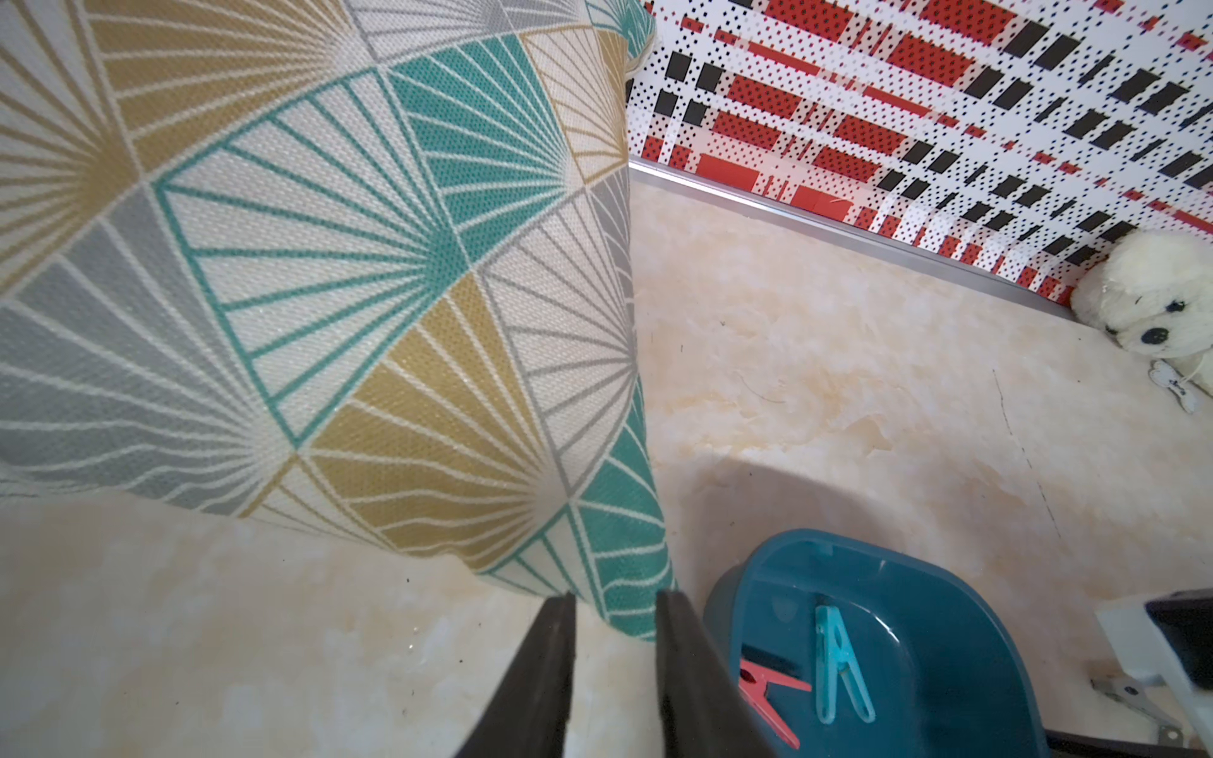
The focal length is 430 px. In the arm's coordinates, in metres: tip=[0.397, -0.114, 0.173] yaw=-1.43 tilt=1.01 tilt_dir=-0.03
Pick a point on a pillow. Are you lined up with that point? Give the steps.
Pillow: at (328, 263)
Going straight down, the gripper lands at: (535, 626)
Offset right in the picture ~ -0.082 m
Offset up in the picture ~ 0.082 m
Picture right, in the arm's axes = (cos(yaw), sin(yaw)) = (cos(-1.43), sin(-1.43)) = (0.140, -0.990)
Picture up, in the arm's axes = (-sin(yaw), cos(yaw)) = (0.990, 0.140)
Move = offset right * picture right + offset up * picture up = -0.082 * (0.140, -0.990) + 0.082 * (0.990, 0.140) = (0.070, 0.093) m
New position = tip + move = (0.397, -0.114) + (0.070, 0.093) = (0.467, -0.021) m
Length of the move = sqrt(0.070**2 + 0.093**2) = 0.116 m
Lined up (within 0.02 m)? 0.116 >= 0.02, so no
